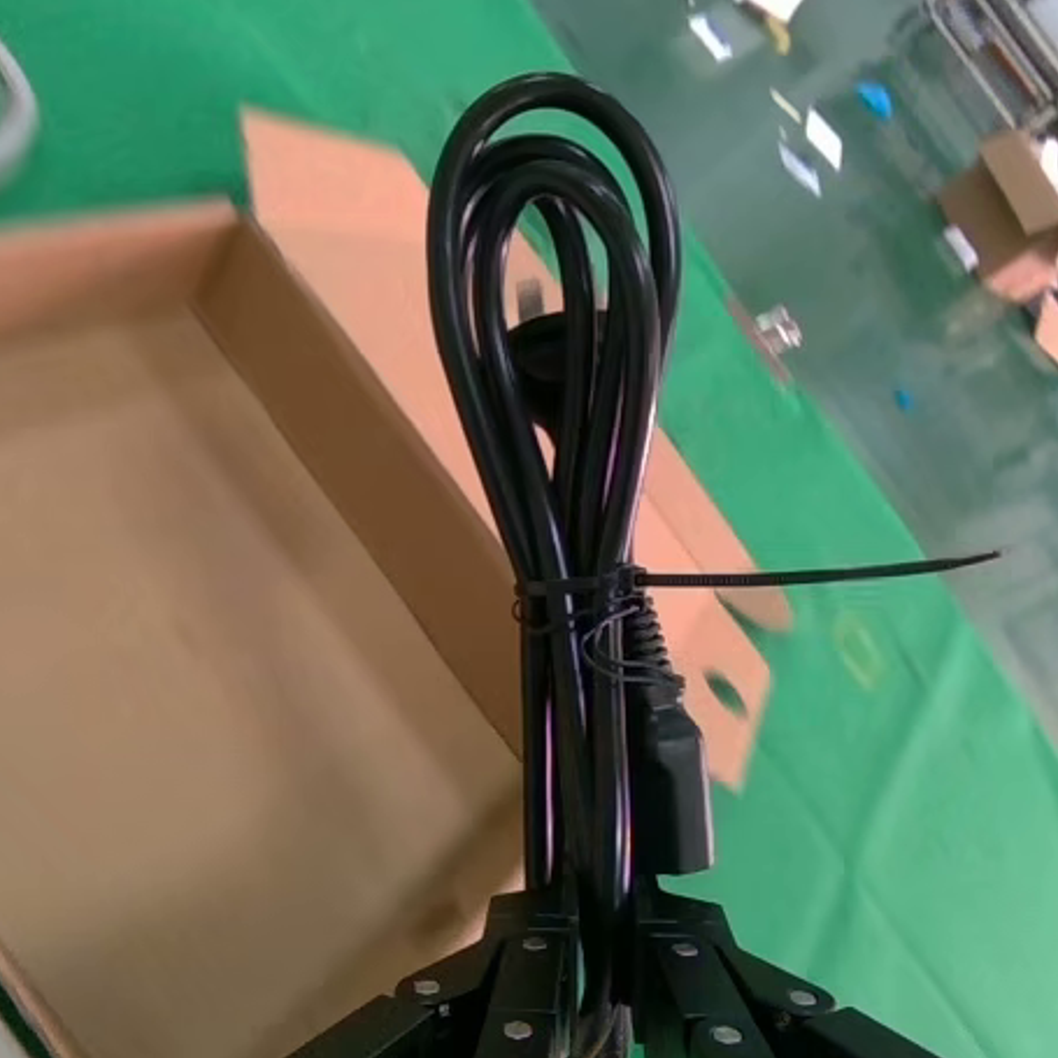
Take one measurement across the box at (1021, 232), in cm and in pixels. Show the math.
True size ≈ 60.3 cm
Edge pixels: (974, 165), (1057, 283)
Size in pixels = √((1057 - 974)² + (283 - 165)²) = 144 px
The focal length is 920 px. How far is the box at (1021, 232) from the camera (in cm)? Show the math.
Distance = focal length · true size / size in pixels = 920 · 60.3 / 144 = 385.2 cm
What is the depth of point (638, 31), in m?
2.92
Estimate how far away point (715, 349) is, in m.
0.61
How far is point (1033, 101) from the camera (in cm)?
554.8
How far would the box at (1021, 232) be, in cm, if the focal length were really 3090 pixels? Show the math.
Distance = focal length · true size / size in pixels = 3090 · 60.3 / 144 = 1293.9 cm
